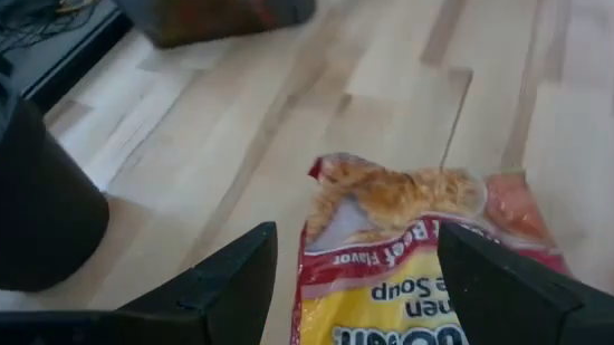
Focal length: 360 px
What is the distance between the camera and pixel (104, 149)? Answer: 30.9 cm.
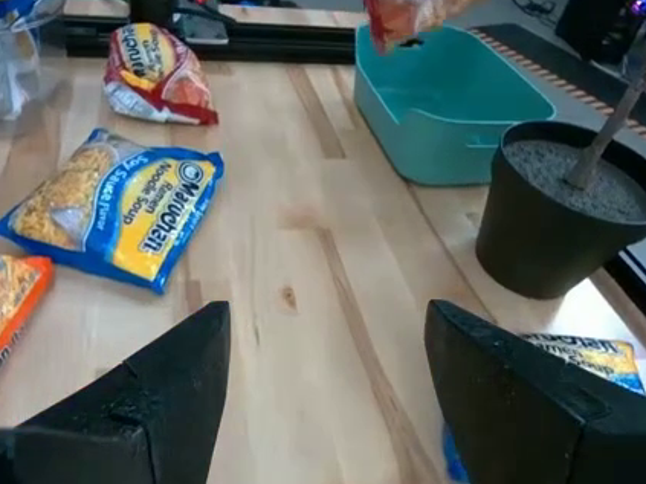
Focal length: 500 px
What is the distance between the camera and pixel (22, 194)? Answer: 37.9 cm.
